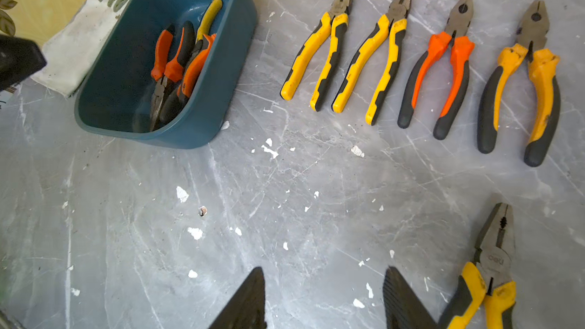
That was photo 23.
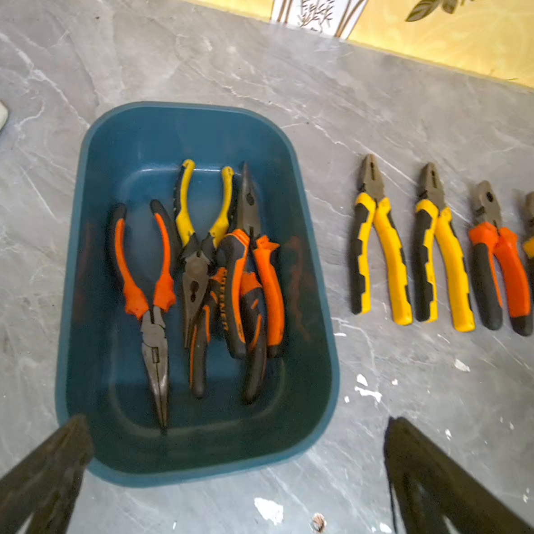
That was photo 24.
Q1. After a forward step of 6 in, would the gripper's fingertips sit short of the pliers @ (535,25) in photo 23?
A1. Yes

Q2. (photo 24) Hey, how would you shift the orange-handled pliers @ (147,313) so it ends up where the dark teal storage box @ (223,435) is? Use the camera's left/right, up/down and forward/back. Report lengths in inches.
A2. Right by 2.2 in, then down by 3.2 in, then back by 0.3 in

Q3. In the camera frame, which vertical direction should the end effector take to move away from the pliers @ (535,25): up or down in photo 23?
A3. Down

